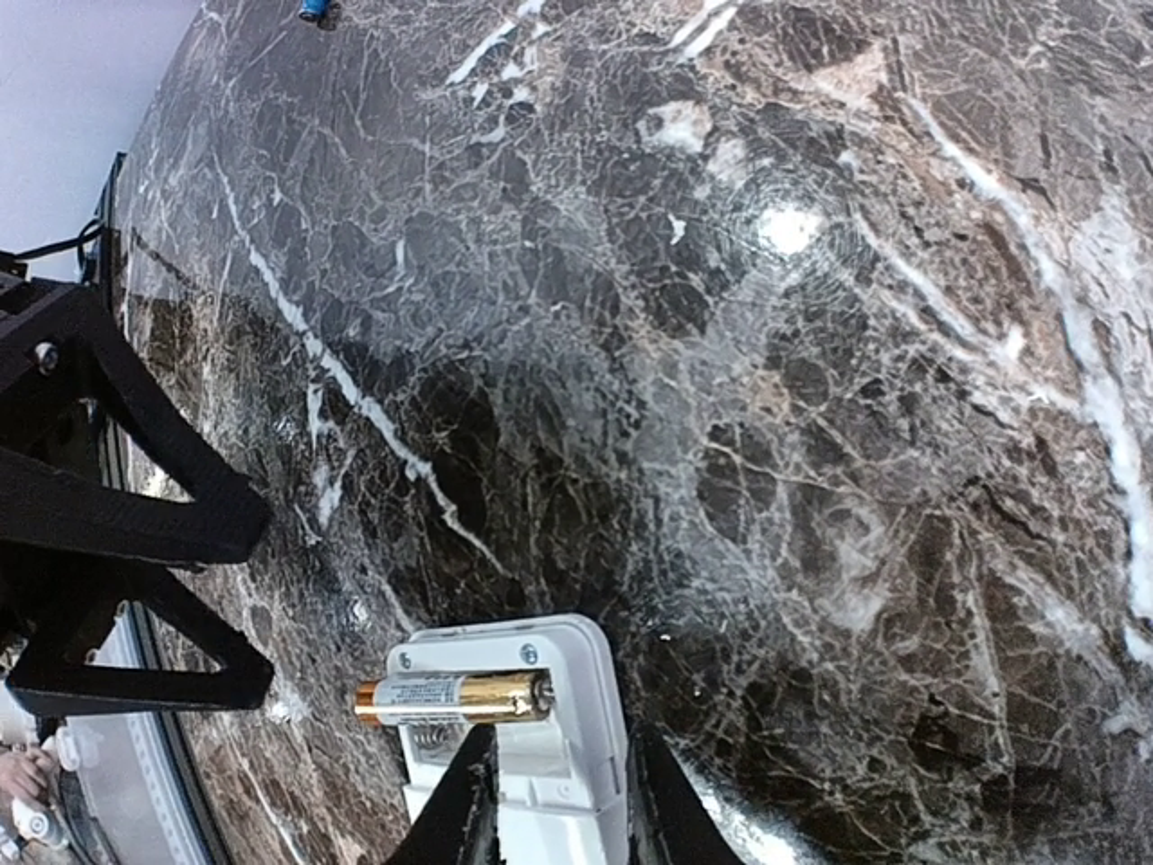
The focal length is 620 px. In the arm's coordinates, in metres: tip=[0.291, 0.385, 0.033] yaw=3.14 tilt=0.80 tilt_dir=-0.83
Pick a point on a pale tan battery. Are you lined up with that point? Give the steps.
Pale tan battery: at (409, 698)
Spot straight below the gripper: (585, 734)
Gap right in the image: about -0.039 m
Gap up in the image: about 0.000 m
Image right, in the arm's axes = (cos(yaw), sin(yaw)) = (cos(3.14), sin(3.14)) = (-1.000, 0.002)
Image up, in the arm's axes = (-sin(yaw), cos(yaw)) = (-0.002, -1.000)
Move = gap right * image right + gap up * image up = -0.039 * (-1.000, 0.002) + 0.000 * (-0.002, -1.000) = (0.039, 0.000) m
New position = tip + move = (0.291, 0.385) + (0.039, 0.000) = (0.330, 0.385) m
Length of the move = sqrt(0.039^2 + 0.000^2) = 0.039 m
Lined up (within 0.02 m)? 0.039 >= 0.02, so no
